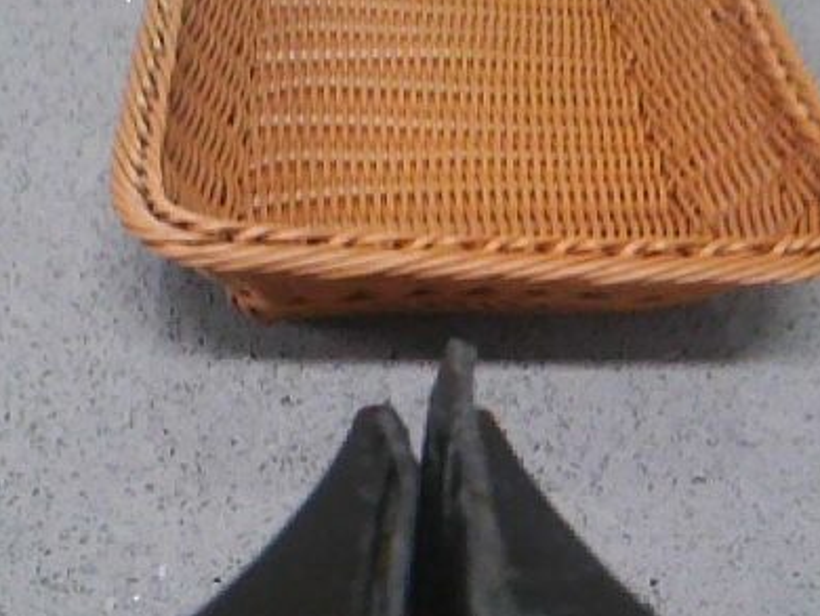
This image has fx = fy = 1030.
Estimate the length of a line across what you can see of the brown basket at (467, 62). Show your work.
True size: about 24.2 cm
Opposite edges: (135, 53), (793, 53)
Apparent size = 793 - 135 = 658 px
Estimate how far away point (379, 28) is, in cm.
46.9
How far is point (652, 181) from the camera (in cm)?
41.6
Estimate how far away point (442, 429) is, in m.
0.112
